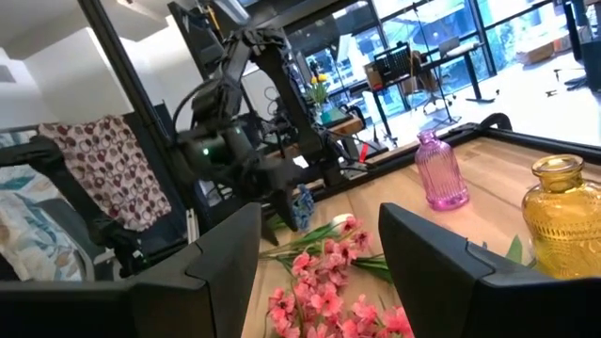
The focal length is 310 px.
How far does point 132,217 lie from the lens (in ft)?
10.373

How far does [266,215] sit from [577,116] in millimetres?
2960

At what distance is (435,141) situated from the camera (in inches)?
18.92

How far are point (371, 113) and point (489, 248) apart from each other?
13.034 ft

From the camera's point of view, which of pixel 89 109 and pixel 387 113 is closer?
pixel 89 109

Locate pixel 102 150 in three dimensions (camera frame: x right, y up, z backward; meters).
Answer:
(-2.081, 0.198, -3.173)

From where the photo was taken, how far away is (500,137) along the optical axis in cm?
65.4

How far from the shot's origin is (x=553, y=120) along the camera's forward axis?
258.6 cm

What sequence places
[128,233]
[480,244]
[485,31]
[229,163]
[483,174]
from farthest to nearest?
[485,31] → [128,233] → [483,174] → [229,163] → [480,244]

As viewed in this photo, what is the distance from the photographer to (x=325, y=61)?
4.434 m

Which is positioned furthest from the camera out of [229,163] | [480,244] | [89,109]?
[89,109]

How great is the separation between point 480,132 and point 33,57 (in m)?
4.404

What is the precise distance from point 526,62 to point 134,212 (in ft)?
17.088

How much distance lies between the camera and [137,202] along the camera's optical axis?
3298 mm

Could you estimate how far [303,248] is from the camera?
0.521 metres

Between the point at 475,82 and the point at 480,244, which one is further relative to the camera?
the point at 475,82

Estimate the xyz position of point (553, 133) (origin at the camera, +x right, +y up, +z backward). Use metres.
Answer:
(1.972, 0.278, -2.362)

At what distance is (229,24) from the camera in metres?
3.767

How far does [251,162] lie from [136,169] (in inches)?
137.35

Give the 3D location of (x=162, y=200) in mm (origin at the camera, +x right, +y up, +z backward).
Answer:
(-1656, -371, -3636)

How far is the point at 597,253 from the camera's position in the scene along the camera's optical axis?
0.235 meters

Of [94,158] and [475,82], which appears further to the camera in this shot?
[475,82]

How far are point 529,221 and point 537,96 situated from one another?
3941 mm
